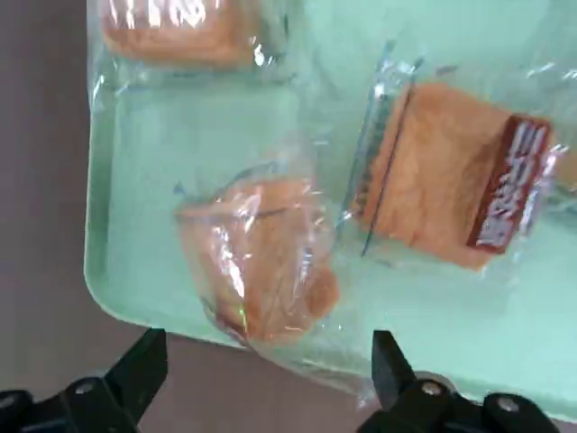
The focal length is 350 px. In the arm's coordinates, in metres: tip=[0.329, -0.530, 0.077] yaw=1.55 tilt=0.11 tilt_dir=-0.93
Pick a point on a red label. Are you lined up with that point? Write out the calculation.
Red label: pixel (526, 135)
Going straight down, the gripper lands at: (283, 295)
Gap right in the image: about 0.110 m
Gap up in the image: about 0.087 m
Image right, in the arm's axes = (cos(yaw), sin(yaw)) = (cos(1.55), sin(1.55)) = (0.021, 1.000)
Image up, in the arm's axes = (-sin(yaw), cos(yaw)) = (-1.000, 0.021)
Move = gap right * image right + gap up * image up = 0.110 * (0.021, 1.000) + 0.087 * (-1.000, 0.021) = (-0.085, 0.112) m
Target = tip + move = (0.329, -0.530) + (-0.085, 0.112) = (0.244, -0.418) m
Length of the move = sqrt((-0.085)^2 + 0.112^2) = 0.141 m
Lined up (within 0.02 m)? 0.141 >= 0.02, so no
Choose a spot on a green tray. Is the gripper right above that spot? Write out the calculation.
Green tray: pixel (493, 338)
Going straight down, the gripper lands at: (283, 295)
Gap right in the image: about 0.133 m
Gap up in the image: about -0.039 m
Image right, in the arm's axes = (cos(yaw), sin(yaw)) = (cos(1.55), sin(1.55)) = (0.021, 1.000)
Image up, in the arm's axes = (-sin(yaw), cos(yaw)) = (-1.000, 0.021)
Move = gap right * image right + gap up * image up = 0.133 * (0.021, 1.000) + (-0.039) * (-1.000, 0.021) = (0.042, 0.132) m
Target = tip + move = (0.329, -0.530) + (0.042, 0.132) = (0.371, -0.398) m
Length of the move = sqrt(0.042^2 + 0.132^2) = 0.139 m
Lined up (within 0.02 m)? 0.139 >= 0.02, so no
